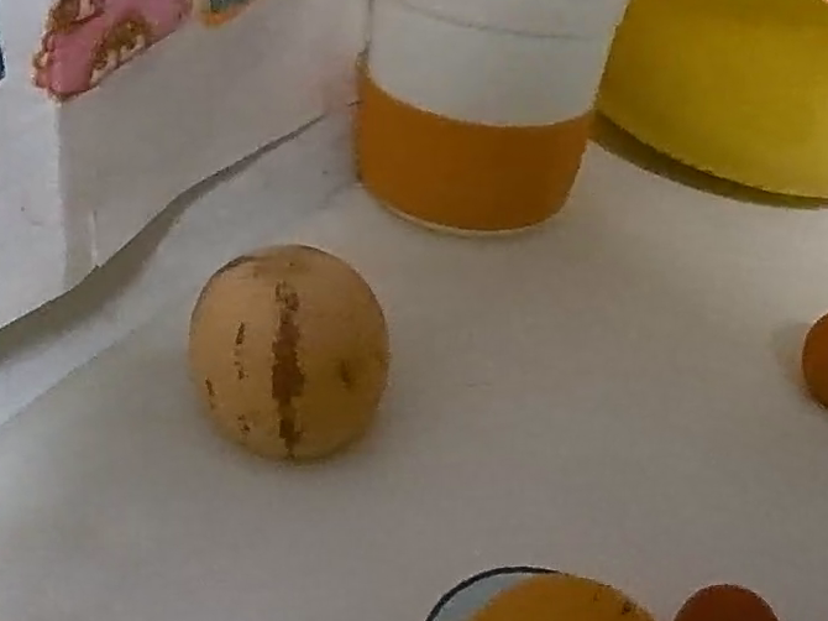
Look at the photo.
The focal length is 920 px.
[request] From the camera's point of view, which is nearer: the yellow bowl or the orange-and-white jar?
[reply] Going with the orange-and-white jar.
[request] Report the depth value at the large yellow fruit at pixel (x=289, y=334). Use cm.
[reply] Estimated at 19.3 cm.
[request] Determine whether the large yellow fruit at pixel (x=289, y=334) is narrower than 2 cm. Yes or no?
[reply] no
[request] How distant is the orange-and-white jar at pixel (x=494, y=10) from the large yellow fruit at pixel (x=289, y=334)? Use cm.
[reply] Around 11.6 cm.
